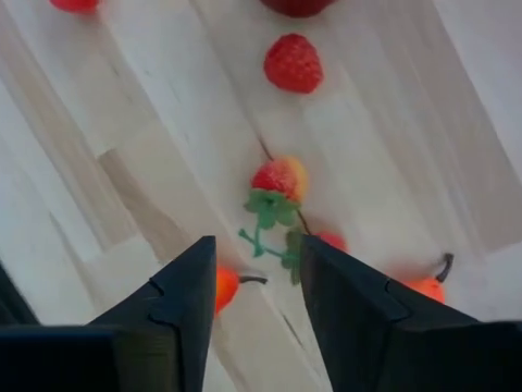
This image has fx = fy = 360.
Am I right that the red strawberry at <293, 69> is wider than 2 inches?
no

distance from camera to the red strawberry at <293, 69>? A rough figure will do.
Maybe 15 centimetres.

